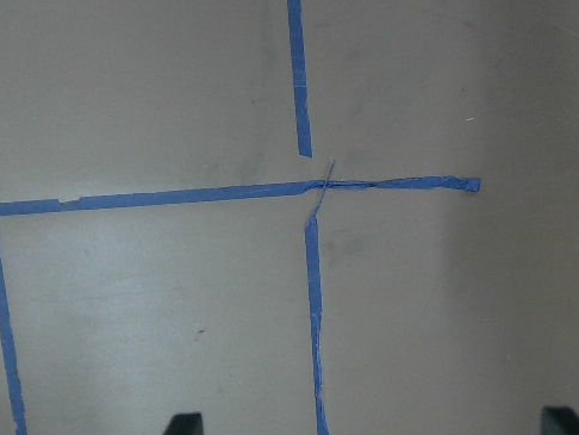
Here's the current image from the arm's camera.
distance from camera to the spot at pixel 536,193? 16.9 in
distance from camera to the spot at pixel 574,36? 16.1 in
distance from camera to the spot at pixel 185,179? 17.0 in
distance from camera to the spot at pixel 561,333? 17.6 in
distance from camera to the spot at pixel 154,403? 18.2 in
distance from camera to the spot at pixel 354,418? 18.2 in
